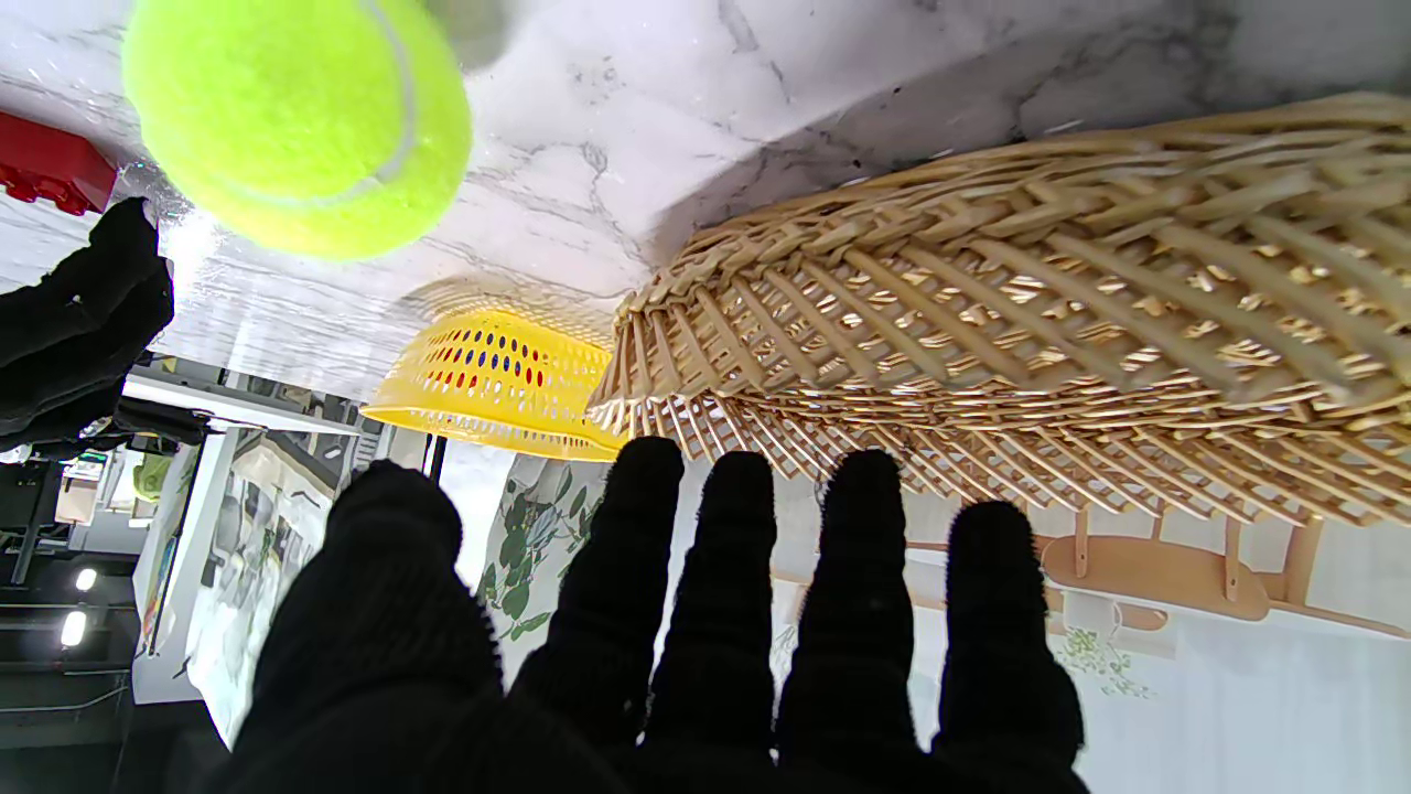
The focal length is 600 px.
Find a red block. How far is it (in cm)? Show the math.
Pixel: (56, 169)
Edges: (42, 197), (62, 131)
Apparent span = √((62 - 42)² + (197 - 131)²) = 69 px
Physical span ≈ 2.7 cm
Depth = focal length · physical span / apparent span = 600 · 2.7 / 69 = 23.5 cm
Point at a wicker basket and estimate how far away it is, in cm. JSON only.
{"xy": [1089, 315], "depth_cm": 11.5}
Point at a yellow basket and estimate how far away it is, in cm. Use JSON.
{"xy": [492, 378], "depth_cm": 33.5}
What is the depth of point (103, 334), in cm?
24.8
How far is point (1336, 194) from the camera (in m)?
0.099
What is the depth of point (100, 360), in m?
0.250
